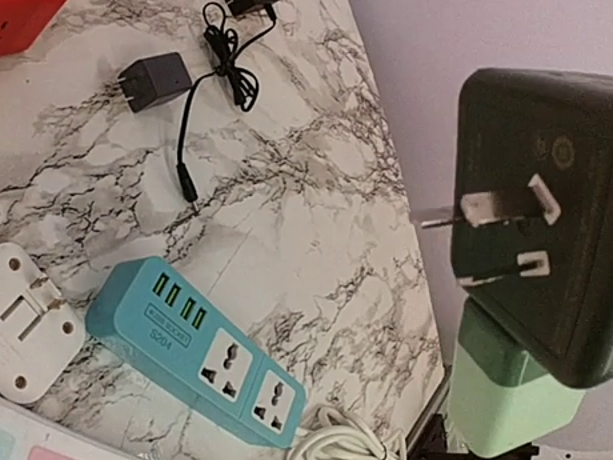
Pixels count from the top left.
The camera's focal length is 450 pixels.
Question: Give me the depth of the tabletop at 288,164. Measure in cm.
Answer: About 39.3 cm.

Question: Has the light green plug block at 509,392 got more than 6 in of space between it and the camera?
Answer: No.

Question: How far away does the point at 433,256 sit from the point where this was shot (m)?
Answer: About 0.625 m.

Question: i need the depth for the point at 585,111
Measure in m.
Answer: About 0.064 m.

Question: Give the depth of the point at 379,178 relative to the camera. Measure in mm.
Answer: About 544 mm.

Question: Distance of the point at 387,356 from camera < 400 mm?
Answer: No.

